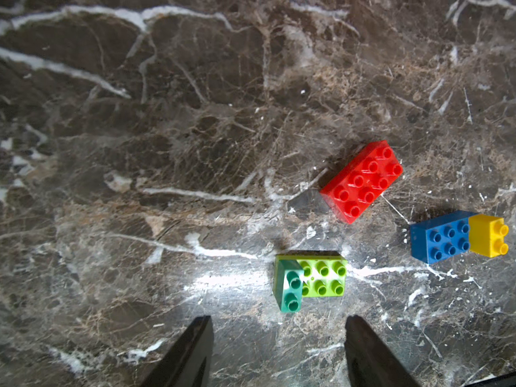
How far is it from the fingertips to the blue brick at x=439, y=235, in cm? No need to be exact. 18 centimetres
Is the closest approach of the TCP's axis to the lime-green studded plastic brick at x=324, y=268 within 3 centimetres? True or false? False
I need the distance from the fingertips to the yellow brick at x=488, y=228. Measure in cm. No need to be exact. 21 centimetres
